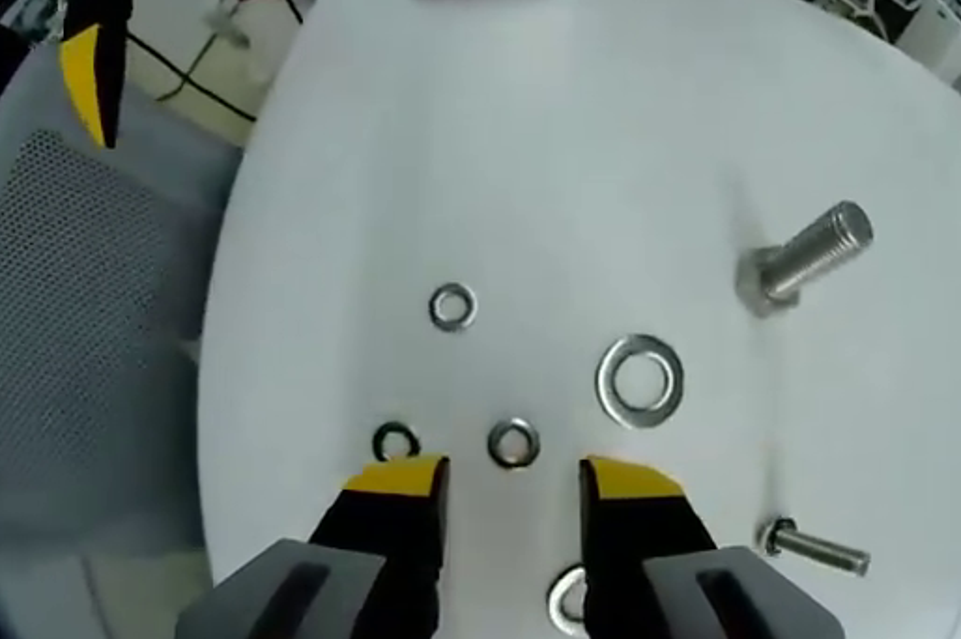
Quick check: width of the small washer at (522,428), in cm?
1.8 centimeters.
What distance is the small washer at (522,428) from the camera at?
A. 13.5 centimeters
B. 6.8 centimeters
A
